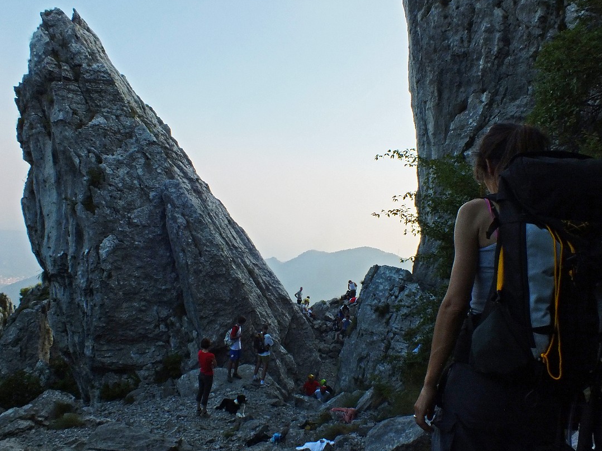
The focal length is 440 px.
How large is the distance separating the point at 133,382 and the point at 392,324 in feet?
49.6

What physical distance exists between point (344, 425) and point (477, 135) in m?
17.6

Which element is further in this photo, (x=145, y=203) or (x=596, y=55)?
(x=145, y=203)

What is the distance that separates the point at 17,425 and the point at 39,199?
24.3m

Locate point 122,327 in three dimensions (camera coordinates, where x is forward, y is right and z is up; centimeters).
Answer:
(2639, -1084, -622)

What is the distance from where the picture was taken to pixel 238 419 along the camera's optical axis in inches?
574

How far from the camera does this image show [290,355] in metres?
26.3

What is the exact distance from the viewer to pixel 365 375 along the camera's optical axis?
20.6 m

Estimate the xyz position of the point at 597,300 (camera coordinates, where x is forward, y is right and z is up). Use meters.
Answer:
(2.40, 1.61, -0.41)

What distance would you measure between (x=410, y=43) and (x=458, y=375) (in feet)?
109

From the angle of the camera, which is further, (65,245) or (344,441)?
(65,245)

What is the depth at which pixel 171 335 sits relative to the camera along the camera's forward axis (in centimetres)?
2663

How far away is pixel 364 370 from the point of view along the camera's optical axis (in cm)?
2091

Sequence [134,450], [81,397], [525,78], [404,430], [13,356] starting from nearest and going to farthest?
[134,450], [404,430], [525,78], [81,397], [13,356]

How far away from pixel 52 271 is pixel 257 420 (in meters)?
22.6

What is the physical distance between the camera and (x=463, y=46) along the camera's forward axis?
85.2 feet

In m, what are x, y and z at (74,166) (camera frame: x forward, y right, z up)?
(29.43, -15.15, 3.95)

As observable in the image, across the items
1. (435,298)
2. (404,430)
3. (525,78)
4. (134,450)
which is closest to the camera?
(134,450)

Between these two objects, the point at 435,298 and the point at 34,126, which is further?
the point at 34,126

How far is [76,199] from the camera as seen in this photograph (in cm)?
2852

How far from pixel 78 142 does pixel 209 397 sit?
2039 centimetres

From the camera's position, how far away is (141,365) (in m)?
25.7

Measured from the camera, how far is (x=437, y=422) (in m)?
2.59
